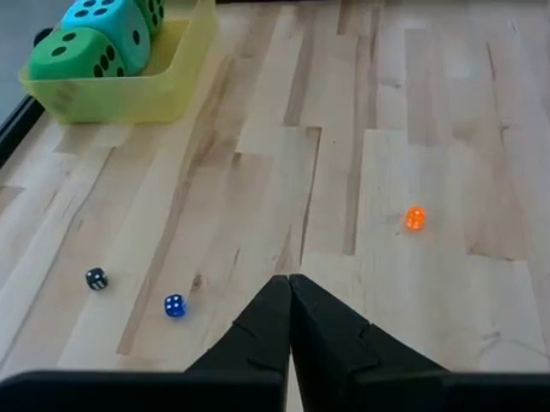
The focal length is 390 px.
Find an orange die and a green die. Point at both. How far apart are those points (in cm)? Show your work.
Orange die: at (417, 215), depth: about 32.6 cm
Green die: at (75, 54), depth: about 41.7 cm
Gap in the image plane: about 37.2 cm
Depth gap = 41.7 - 32.6 = 9.1 cm
Distance = sqrt(gap in the image plane^2 + depth gap^2) = sqrt(37.2^2 + 9.1^2) = 38.3 cm
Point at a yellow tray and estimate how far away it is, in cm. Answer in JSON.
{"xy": [145, 98], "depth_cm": 42.9}
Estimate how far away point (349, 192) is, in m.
0.364
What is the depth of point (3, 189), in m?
0.427
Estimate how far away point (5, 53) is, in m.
2.442
